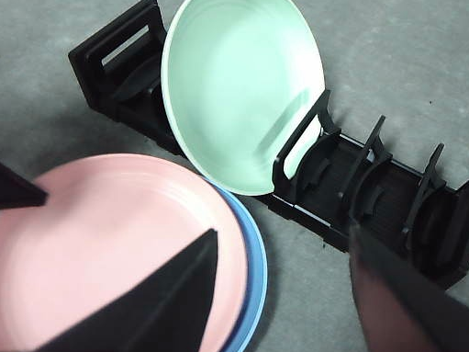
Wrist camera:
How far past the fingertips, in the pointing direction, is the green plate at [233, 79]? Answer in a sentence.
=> The axial distance from the jaws to the green plate at [233, 79] is 287 mm.
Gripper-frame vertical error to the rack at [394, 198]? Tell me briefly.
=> The gripper should go 135 mm down.
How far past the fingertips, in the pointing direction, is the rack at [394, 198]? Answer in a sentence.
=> The axial distance from the jaws to the rack at [394, 198] is 269 mm.
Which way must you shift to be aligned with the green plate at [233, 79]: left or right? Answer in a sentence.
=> To center on the green plate at [233, 79], the arm must translate left.
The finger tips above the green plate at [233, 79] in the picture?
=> No.
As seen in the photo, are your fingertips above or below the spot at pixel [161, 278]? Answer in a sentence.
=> In the photo, the fingertips are above the spot at pixel [161, 278].
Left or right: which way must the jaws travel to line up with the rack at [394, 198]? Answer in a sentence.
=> Relative to my fingers, the rack at [394, 198] is on my right.
